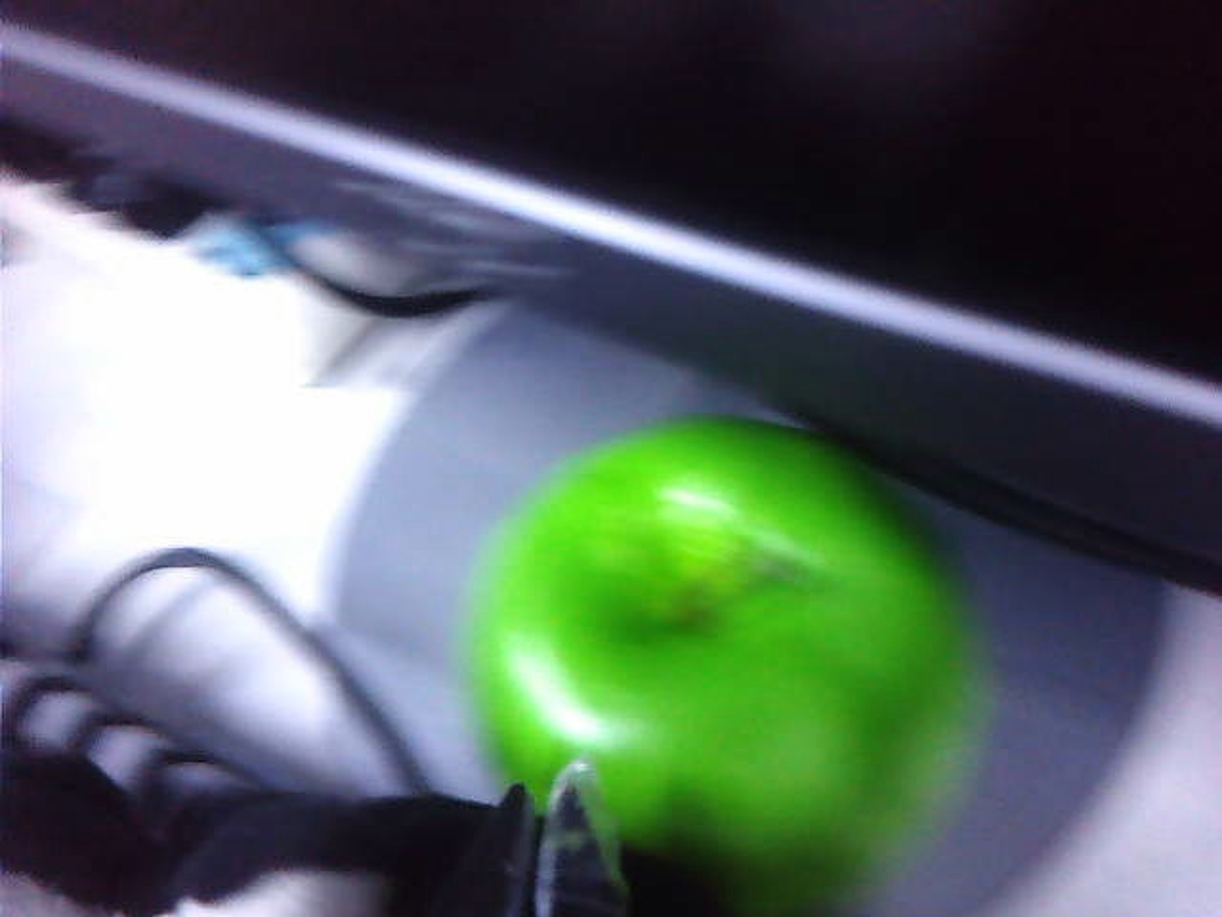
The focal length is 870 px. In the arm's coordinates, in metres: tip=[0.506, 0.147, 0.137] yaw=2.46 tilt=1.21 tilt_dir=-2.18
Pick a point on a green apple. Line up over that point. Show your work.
Green apple: pixel (718, 642)
Spot straight below the gripper: below the image
Error right in the image ~ 0.019 m
Error up in the image ~ 0.023 m
Image right, in the arm's axes = (cos(yaw), sin(yaw)) = (cos(2.46), sin(2.46)) = (-0.777, 0.630)
Image up, in the arm's axes = (-sin(yaw), cos(yaw)) = (-0.630, -0.777)
Move = error right * image right + error up * image up = 0.019 * (-0.777, 0.630) + 0.023 * (-0.630, -0.777) = (-0.029, -0.006) m
New position = tip + move = (0.506, 0.147) + (-0.029, -0.006) = (0.477, 0.141) m
Distance to move = sqrt((-0.029)**2 + (-0.006)**2) = 0.030 m
Lined up to begin with (within 0.02 m)? 0.030 >= 0.02, so no
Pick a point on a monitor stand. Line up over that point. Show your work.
Monitor stand: pixel (1089, 669)
Spot straight below the gripper: below the image
Error right in the image ~ 0.089 m
Error up in the image ~ 0.049 m
Image right, in the arm's axes = (cos(yaw), sin(yaw)) = (cos(2.46), sin(2.46)) = (-0.777, 0.630)
Image up, in the arm's axes = (-sin(yaw), cos(yaw)) = (-0.630, -0.777)
Move = error right * image right + error up * image up = 0.089 * (-0.777, 0.630) + 0.049 * (-0.630, -0.777) = (-0.100, 0.018) m
New position = tip + move = (0.506, 0.147) + (-0.100, 0.018) = (0.406, 0.165) m
Distance to move = sqrt((-0.100)**2 + 0.018**2) = 0.102 m
Lined up to begin with (within 0.02 m)? 0.102 >= 0.02, so no
